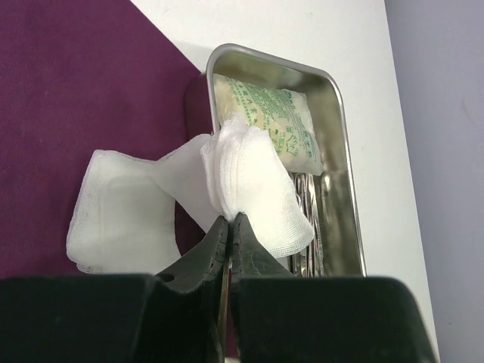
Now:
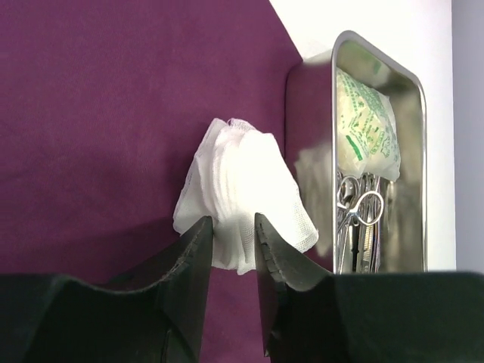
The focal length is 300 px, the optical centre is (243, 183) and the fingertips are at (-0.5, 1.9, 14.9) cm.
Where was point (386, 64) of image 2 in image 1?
[286, 67]
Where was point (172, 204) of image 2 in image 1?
[63, 236]
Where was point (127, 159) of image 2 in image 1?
[4, 202]
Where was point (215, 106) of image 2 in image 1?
[103, 136]
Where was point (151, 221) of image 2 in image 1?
[41, 256]
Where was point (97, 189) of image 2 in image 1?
out of view
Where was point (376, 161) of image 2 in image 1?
[289, 160]
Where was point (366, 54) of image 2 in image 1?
[261, 61]
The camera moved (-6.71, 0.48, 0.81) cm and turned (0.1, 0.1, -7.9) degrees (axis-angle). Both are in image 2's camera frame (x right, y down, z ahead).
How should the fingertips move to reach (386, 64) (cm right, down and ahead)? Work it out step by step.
Match in image 1: (286, 67)
Lens distortion: small
Without the rotation = (286, 67) rotated by (-0.1, -0.1, 7.9) degrees = (301, 75)
Parallax in x = 301 - 386 = -85 px
Pixels from centre = 301 - 243 = 58 px
Depth = (focal length × move right - pixels from centre × move ahead) / parallax = (300 × (-6.71) - 58 × 0.81) / (-85) = (-2013 - 46.98) / (-85) = -2059.98 / (-85) = 24.2 cm
Right of the camera = (x - centre x) × depth / focal length = (386 - 243) × 24.2 / 300 = 11.5 cm
Down from the camera = (y - centre y) × depth / focal length = (64 - 183) × 24.2 / 300 = -9.6 cm
Offset = (right, down, depth) - fingertips = (11.5, -9.6, 24.2) - (-0.5, 1.9, 14.9) = (12.0, -11.5, 9.3) cm
Is that point where the fingertips would close? no
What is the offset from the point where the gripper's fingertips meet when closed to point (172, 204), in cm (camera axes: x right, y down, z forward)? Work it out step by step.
Match in image 1: (63, 236)
Lens distortion: small
Without the rotation = (63, 236) rotated by (-0.1, -0.1, 7.9) degrees = (57, 211)
Parallax in x = 57 - 172 = -115 px
Pixels from centre = 57 - 243 = -186 px
Depth = (focal length × move right - pixels from centre × move ahead) / parallax = (300 × (-6.71) - (-186) × 0.81) / (-115) = (-2013 - (-150.66)) / (-115) = -1862.34 / (-115) = 16.2 cm
Right of the camera = (x - centre x) × depth / focal length = (172 - 243) × 16.2 / 300 = -3.8 cm
Down from the camera = (y - centre y) × depth / focal length = (204 - 183) × 16.2 / 300 = 1.1 cm
Offset = (right, down, depth) - fingertips = (-3.8, 1.1, 16.2) - (-0.5, 1.9, 14.9) = (-3.3, -0.8, 1.3) cm
Is that point where the fingertips would close? maybe
